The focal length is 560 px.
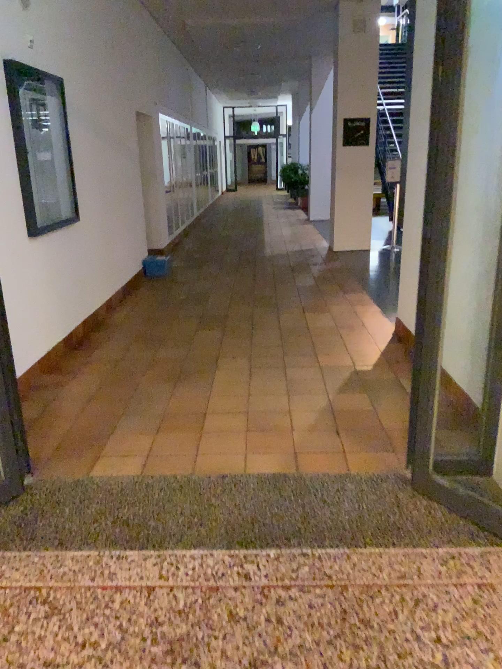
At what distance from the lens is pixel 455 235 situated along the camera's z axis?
3.19m

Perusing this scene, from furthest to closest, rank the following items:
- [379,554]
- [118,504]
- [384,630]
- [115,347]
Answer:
1. [115,347]
2. [118,504]
3. [379,554]
4. [384,630]

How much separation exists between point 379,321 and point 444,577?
122 inches

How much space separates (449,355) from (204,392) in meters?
1.53

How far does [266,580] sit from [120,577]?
1.73 ft

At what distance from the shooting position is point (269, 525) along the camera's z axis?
2.27 metres

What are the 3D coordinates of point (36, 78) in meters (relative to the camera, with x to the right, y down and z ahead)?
(-1.53, -1.78, 3.98)

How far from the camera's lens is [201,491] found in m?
2.49

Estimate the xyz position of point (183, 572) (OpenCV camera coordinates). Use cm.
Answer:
(-24, 89, 203)

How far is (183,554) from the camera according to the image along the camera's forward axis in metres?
2.13

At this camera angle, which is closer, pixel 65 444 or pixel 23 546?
pixel 23 546

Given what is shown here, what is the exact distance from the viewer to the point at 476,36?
2832mm

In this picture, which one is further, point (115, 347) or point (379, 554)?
point (115, 347)

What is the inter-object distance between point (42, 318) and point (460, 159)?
2947 mm

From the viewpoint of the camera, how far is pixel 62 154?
4477 mm

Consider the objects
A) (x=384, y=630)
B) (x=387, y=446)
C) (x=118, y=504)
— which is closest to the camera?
(x=384, y=630)

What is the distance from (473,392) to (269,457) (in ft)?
4.27

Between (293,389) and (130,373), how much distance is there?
116 centimetres

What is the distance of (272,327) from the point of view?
485cm

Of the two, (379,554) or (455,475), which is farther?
(455,475)

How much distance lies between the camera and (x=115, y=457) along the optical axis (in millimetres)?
2805

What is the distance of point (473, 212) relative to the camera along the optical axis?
122 inches

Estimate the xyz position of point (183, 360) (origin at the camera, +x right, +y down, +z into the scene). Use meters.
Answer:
(-0.49, 0.25, 4.12)
